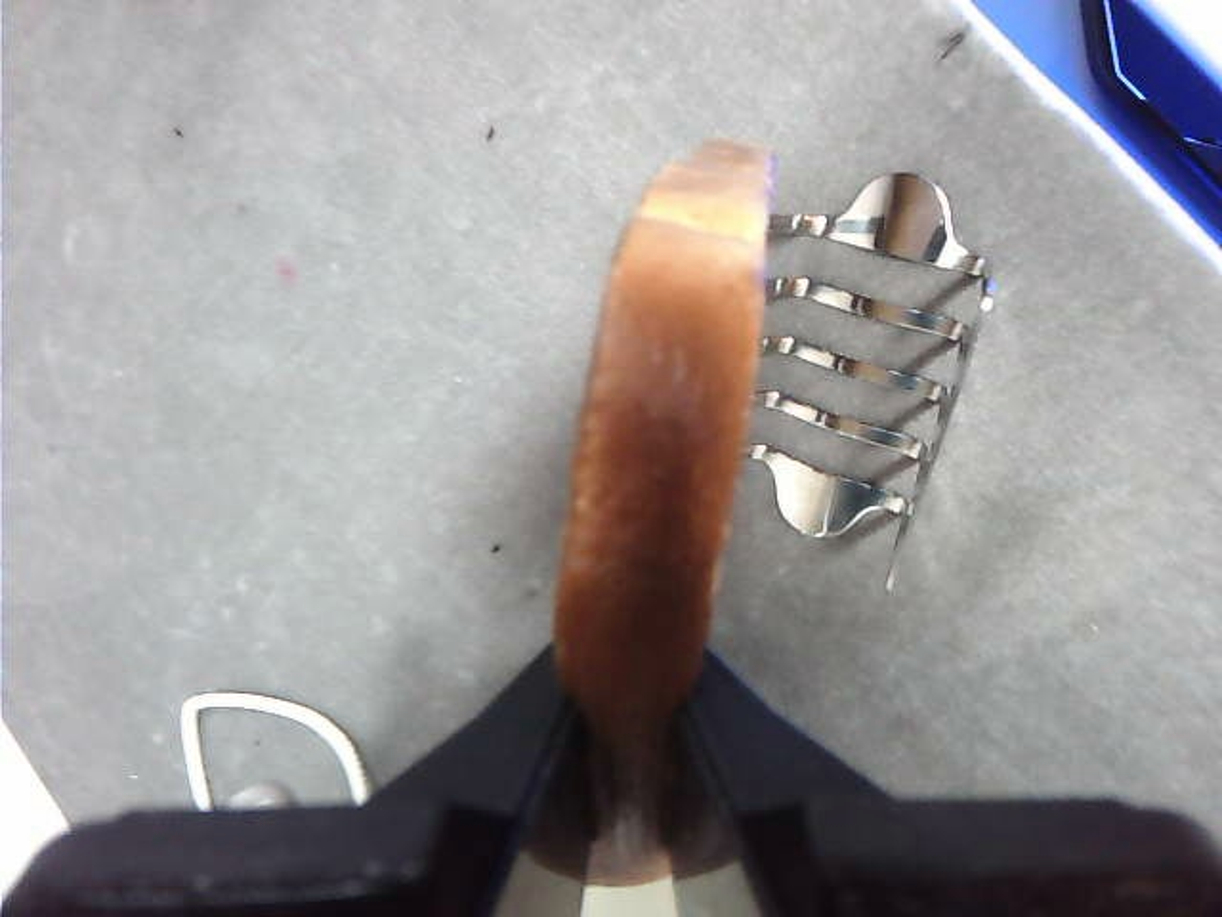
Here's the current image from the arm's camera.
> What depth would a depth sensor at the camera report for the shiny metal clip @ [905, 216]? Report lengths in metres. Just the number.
0.254
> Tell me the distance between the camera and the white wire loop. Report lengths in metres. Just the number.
0.465
